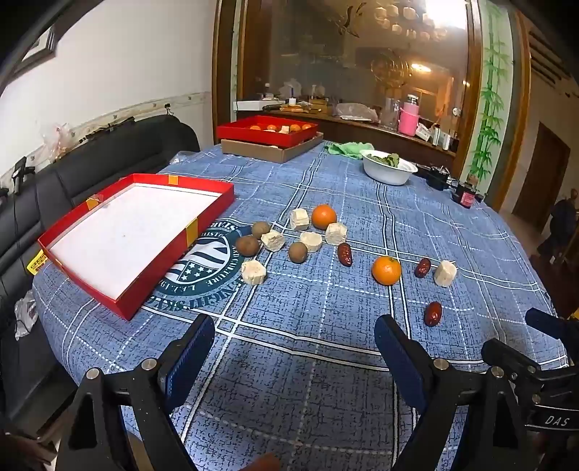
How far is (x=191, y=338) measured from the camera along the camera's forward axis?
0.278 ft

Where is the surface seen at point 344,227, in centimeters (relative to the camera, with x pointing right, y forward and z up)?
(6.7, 27.3, 3.7)

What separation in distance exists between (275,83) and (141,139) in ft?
2.871

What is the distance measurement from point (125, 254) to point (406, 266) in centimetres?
35.7

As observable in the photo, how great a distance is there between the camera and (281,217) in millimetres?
321

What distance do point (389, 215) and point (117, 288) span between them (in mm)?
399

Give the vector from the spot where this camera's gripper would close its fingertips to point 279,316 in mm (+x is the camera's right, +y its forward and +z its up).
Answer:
(-10, 63, -17)

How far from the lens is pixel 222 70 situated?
3.447 feet

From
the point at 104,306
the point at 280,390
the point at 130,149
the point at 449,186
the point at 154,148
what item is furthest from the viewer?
the point at 154,148

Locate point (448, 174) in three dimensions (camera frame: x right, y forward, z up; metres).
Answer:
(0.443, 0.483, 0.235)

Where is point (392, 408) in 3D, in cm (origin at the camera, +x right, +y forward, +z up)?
(7.5, 12.5, -11.2)

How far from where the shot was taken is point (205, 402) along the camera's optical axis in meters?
0.122

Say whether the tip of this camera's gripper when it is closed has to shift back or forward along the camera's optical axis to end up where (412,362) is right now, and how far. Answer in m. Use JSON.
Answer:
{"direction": "back", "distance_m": 0.061}

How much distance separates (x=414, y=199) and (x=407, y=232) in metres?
0.147

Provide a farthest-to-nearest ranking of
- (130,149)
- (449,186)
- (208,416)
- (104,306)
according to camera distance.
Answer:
(130,149), (449,186), (104,306), (208,416)

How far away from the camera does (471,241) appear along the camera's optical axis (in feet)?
1.046

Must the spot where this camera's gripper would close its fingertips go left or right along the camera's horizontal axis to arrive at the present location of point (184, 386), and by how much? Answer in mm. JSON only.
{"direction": "left", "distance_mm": 41}

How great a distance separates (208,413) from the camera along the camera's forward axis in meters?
0.116

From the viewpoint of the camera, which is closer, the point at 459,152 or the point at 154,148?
the point at 459,152

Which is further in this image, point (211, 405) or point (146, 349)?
point (146, 349)

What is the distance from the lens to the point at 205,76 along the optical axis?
1.197m

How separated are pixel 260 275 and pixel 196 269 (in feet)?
0.249

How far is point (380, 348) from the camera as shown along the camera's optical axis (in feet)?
0.330

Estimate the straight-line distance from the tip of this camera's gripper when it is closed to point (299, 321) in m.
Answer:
0.066

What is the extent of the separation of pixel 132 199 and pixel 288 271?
1.101 feet

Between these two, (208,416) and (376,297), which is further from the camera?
(376,297)

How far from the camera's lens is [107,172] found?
79.6 cm
